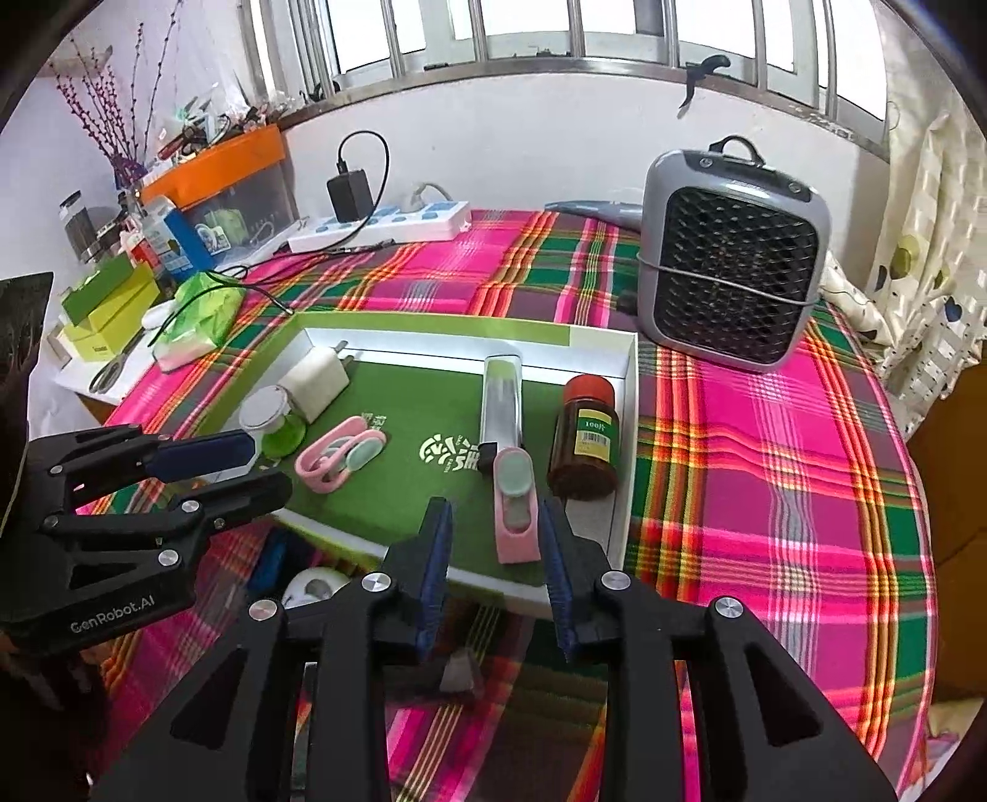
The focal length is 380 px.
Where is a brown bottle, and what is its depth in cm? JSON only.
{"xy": [587, 427], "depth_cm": 15.9}
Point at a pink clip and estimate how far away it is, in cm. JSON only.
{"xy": [316, 469], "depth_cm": 18.4}
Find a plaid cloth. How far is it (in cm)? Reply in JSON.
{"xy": [776, 491], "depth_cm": 15.5}
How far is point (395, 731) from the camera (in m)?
0.109
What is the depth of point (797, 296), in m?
0.156
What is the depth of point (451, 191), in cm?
54.2
